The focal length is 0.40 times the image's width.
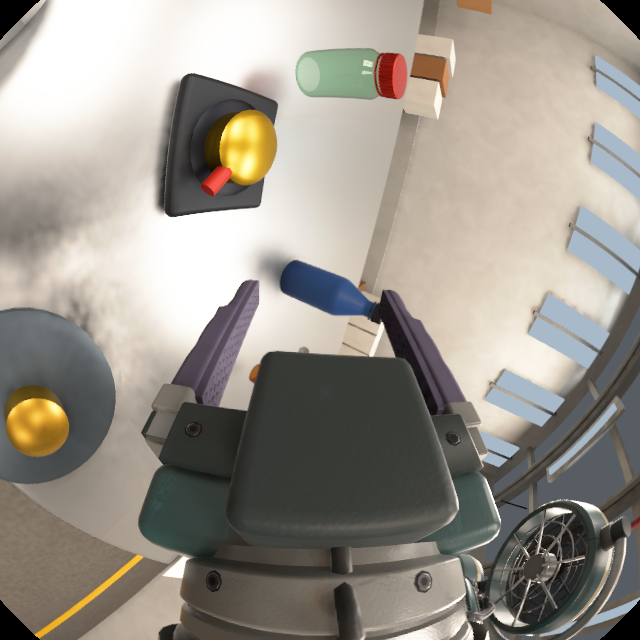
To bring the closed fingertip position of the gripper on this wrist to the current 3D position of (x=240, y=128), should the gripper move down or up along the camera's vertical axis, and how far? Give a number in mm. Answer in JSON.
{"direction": "up", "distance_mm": 146}

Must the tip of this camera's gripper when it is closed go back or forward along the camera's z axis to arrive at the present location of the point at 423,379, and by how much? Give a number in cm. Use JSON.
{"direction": "back", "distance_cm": 7.3}

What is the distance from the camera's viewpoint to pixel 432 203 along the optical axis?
3009 millimetres

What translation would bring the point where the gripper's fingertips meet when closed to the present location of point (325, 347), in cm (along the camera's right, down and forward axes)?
(1.8, 10.7, 67.4)

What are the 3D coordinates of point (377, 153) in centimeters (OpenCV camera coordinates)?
(14.9, -43.3, 55.8)

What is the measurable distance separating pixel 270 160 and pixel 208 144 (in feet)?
0.218

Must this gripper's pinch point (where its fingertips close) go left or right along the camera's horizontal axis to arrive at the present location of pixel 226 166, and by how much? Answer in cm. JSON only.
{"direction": "left", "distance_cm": 8.0}

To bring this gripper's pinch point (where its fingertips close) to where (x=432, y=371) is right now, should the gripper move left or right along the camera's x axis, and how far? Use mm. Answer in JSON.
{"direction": "right", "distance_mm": 45}

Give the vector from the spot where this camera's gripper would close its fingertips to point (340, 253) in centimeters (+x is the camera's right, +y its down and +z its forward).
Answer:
(5.1, -15.0, 45.5)

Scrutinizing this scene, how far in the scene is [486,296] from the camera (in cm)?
309.3

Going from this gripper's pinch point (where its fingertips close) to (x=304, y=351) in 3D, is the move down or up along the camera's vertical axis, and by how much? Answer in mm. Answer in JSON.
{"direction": "down", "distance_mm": 23}

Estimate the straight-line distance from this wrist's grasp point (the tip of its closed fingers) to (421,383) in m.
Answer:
0.093

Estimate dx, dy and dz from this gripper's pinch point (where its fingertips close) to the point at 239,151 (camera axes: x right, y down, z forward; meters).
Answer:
(-0.069, -0.129, 0.012)

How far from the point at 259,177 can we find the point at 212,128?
6.9cm

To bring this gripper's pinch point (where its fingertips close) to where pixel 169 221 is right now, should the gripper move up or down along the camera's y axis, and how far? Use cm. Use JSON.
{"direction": "up", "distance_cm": 7.9}

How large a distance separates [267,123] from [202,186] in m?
0.087

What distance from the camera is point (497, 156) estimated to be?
2281 millimetres

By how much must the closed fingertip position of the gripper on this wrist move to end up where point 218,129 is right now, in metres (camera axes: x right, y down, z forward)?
(-0.086, -0.145, -0.005)

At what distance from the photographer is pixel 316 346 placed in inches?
29.70

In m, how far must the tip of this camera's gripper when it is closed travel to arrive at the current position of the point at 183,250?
0.169
